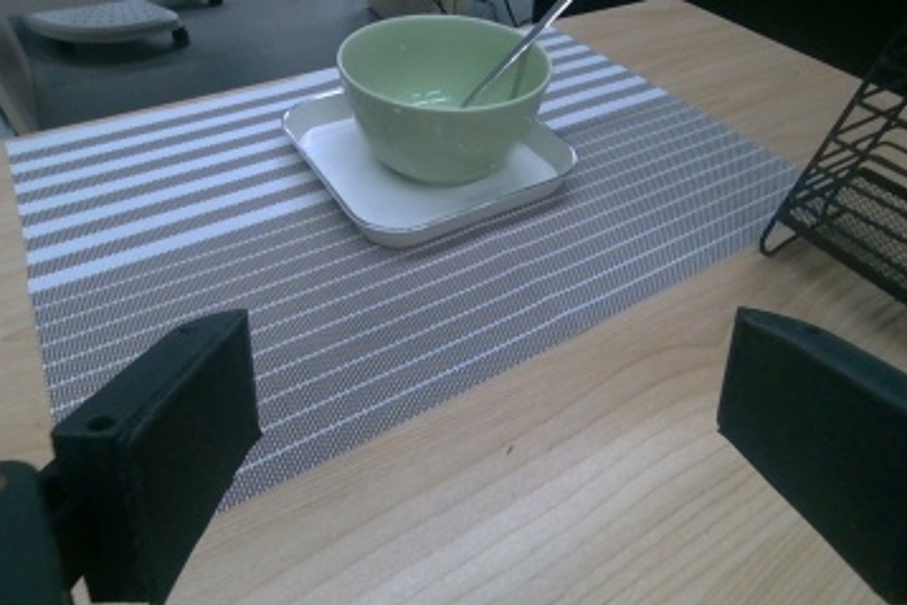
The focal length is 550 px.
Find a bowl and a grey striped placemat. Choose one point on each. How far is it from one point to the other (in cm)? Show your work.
Bowl: at (419, 59), depth ≈ 35.5 cm
Grey striped placemat: at (183, 221), depth ≈ 31.0 cm
Gap across the image ≈ 17.3 cm
Depth gap = 35.5 - 31.0 = 4.5 cm
Distance = √(gap across the image² + depth gap²) = √(17.3² + 4.5²) = 17.9 cm
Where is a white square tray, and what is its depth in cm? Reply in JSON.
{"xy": [404, 211], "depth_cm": 32.0}
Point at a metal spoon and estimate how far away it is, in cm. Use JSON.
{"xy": [513, 56], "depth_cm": 33.2}
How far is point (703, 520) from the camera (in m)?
0.208
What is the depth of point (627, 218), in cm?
32.8
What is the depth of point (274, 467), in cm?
21.7
